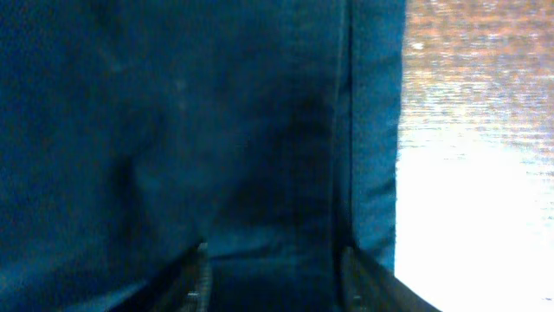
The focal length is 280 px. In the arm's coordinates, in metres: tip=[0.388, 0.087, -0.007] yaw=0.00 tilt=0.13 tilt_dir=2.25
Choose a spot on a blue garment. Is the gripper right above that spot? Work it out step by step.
Blue garment: pixel (201, 113)
Spot straight below the gripper: (274, 251)
Error right in the picture ≈ -0.025 m
Error up in the picture ≈ 0.047 m
Picture right, in the arm's axes = (cos(yaw), sin(yaw)) = (cos(0.00), sin(0.00)) = (1.000, 0.000)
Picture up, in the arm's axes = (-sin(yaw), cos(yaw)) = (0.000, 1.000)
Move = error right × picture right + error up × picture up = -0.025 × (1.000, 0.000) + 0.047 × (0.000, 1.000) = (-0.025, 0.047) m
Target = tip + move = (0.388, 0.087) + (-0.025, 0.047) = (0.363, 0.134) m
Length of the move = √((-0.025)² + 0.047²) = 0.053 m
Lined up (within 0.02 m)? 0.053 ≥ 0.02, so no
